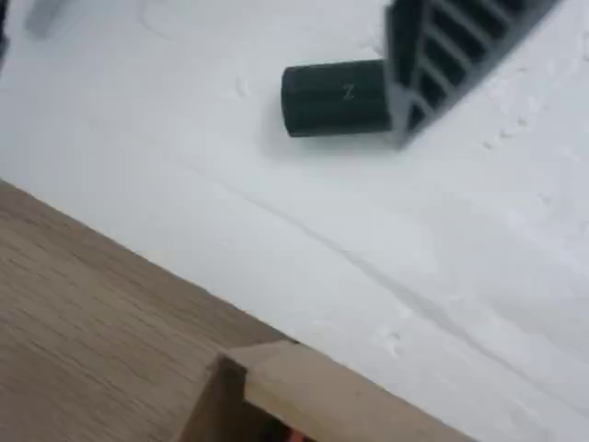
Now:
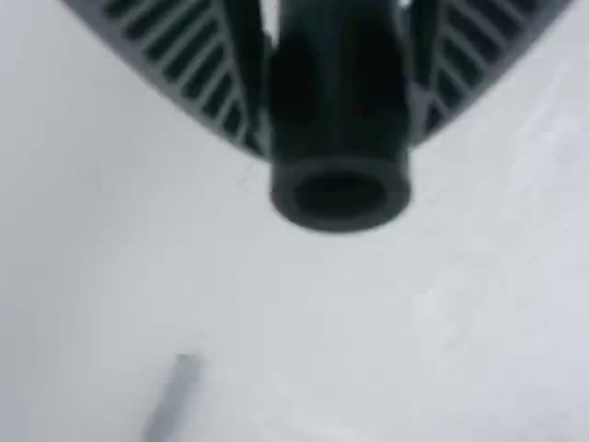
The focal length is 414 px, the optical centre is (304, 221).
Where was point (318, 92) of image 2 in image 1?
moved
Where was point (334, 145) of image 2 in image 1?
moved
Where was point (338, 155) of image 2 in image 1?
moved
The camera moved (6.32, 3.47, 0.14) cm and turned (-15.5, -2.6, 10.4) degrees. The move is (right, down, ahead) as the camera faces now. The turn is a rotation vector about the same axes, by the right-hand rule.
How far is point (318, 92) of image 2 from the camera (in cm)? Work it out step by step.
In image 1: it moved, so can't triangulate
Depth by eye ≈ 6.8 cm
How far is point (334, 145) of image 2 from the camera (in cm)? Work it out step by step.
In image 1: it moved, so can't triangulate
Depth by eye ≈ 6.5 cm
